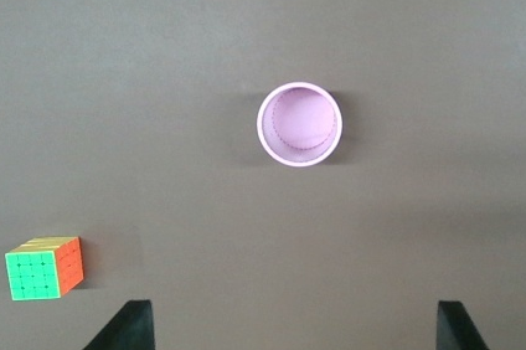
From the wrist cam's viewpoint, getting the tool on the pink cup means going up.
The approach depth from the fingertips to the pink cup is about 44.4 cm.
